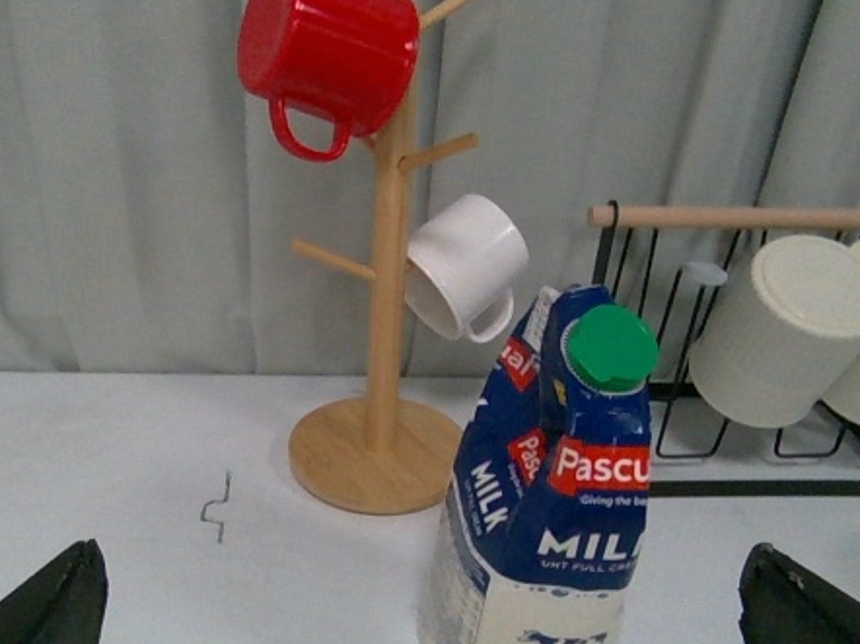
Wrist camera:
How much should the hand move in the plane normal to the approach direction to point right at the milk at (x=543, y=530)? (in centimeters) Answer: Right 7 cm / down 12 cm
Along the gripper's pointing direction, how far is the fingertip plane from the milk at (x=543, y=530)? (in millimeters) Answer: 144 mm
